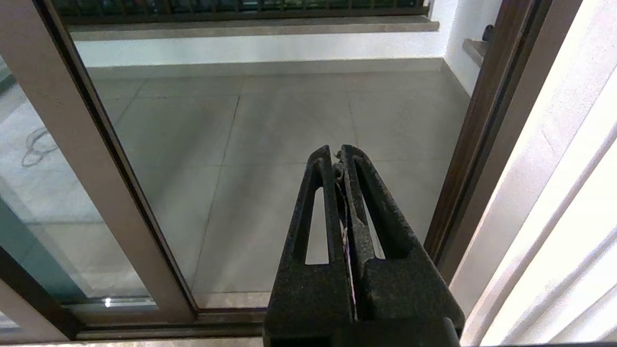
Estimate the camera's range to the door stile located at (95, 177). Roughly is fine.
about 61 centimetres

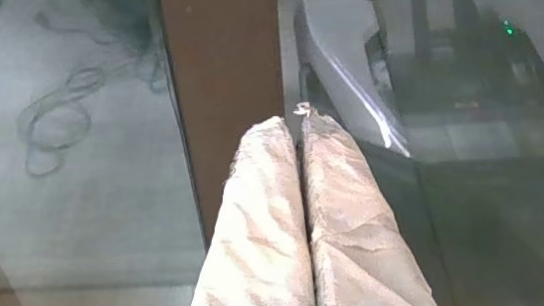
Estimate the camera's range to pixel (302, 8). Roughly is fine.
about 52 centimetres

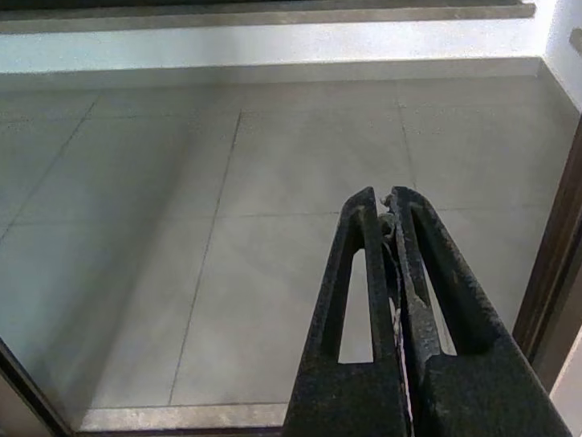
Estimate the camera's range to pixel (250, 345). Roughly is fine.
about 120 centimetres

